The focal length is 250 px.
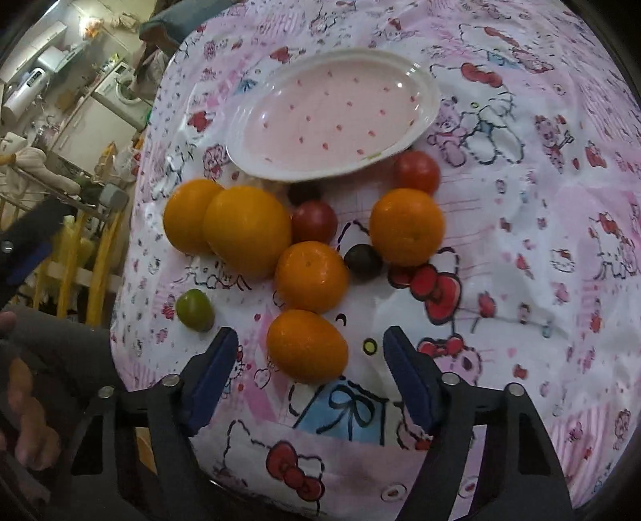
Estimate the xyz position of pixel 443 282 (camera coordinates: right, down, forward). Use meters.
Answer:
(0.073, 0.008, 0.123)

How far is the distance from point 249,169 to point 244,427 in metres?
0.184

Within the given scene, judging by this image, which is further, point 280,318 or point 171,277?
point 171,277

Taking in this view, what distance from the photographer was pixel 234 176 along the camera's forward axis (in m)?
0.215

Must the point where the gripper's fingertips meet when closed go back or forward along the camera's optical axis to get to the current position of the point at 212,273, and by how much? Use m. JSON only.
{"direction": "forward", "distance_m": 0.061}

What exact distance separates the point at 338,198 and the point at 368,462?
170mm

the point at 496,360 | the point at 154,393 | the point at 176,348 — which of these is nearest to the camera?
the point at 154,393

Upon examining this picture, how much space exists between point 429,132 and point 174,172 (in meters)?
0.263

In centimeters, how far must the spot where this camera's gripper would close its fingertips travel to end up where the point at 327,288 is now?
2.7

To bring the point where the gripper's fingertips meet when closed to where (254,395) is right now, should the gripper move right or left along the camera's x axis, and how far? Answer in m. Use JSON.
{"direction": "left", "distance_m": 0.037}

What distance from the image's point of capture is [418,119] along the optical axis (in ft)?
0.498

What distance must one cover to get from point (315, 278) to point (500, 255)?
0.106 metres

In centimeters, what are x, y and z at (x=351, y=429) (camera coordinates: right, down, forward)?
(2.2, 8.7, 11.1)

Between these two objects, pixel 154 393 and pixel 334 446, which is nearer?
pixel 154 393

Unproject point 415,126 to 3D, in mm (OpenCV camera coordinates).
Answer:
(76, -103, 148)

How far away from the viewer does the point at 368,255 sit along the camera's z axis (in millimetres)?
138

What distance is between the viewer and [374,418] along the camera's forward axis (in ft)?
0.358

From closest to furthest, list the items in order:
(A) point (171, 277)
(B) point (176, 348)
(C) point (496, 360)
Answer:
1. (C) point (496, 360)
2. (B) point (176, 348)
3. (A) point (171, 277)

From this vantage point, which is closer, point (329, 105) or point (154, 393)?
point (154, 393)

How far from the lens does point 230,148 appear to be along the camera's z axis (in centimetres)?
19.5

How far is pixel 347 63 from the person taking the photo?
20.2cm

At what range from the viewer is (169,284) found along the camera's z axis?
19.8 centimetres

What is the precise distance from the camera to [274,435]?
12.3 centimetres

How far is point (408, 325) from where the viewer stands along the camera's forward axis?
124 mm

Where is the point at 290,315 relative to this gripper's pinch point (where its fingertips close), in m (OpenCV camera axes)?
(-0.012, -0.012, -0.006)
